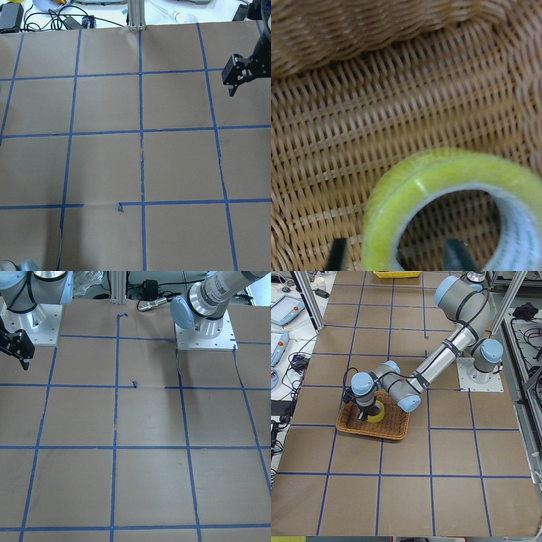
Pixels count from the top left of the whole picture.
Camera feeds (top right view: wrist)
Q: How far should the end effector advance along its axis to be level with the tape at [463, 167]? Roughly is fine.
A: around 5 mm
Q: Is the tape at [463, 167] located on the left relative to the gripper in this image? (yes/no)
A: no
